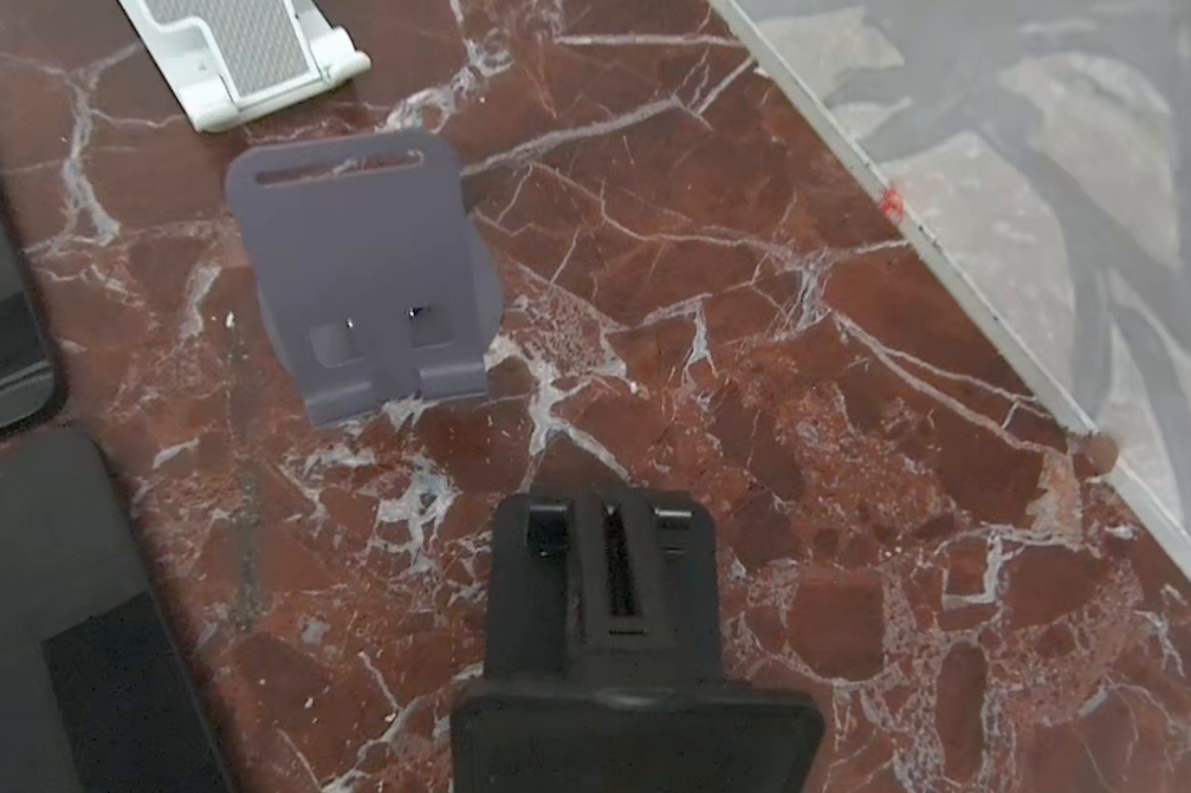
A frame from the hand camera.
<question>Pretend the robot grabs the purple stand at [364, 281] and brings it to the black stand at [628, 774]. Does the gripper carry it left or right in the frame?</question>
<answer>right</answer>
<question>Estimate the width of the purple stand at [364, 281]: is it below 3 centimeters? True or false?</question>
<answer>false</answer>
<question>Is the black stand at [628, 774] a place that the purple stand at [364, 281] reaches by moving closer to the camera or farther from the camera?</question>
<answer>closer</answer>
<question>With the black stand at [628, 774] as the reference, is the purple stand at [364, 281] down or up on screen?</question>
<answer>up</answer>
